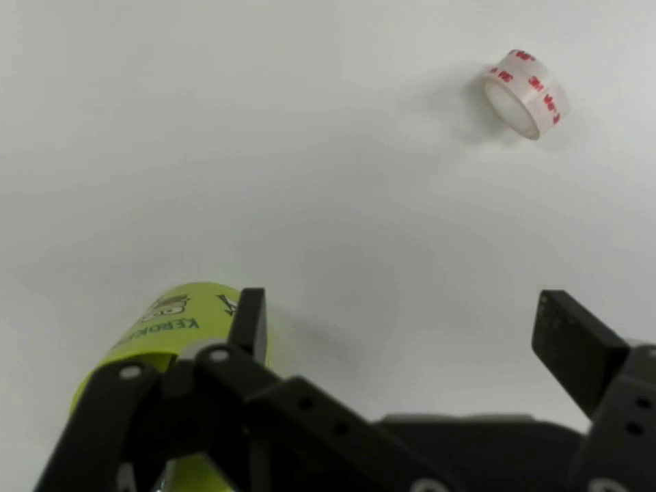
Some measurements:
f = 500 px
**Question:** I want to know how far the surface at (50, 348) is from the camera.
**Answer:** Estimated at 31.3 centimeters.

**Question:** I want to know how far the surface at (32, 419) is from the camera.
**Answer:** Estimated at 32.5 centimeters.

**Question:** I want to know how far the surface at (161, 346) is from the camera.
**Answer:** Estimated at 21.2 centimeters.

**Question:** I want to know how far the surface at (573, 378) is from the camera.
**Answer:** Estimated at 14.0 centimeters.

**Question:** I want to know how far the surface at (605, 251) is from the camera.
**Answer:** Estimated at 31.0 centimeters.

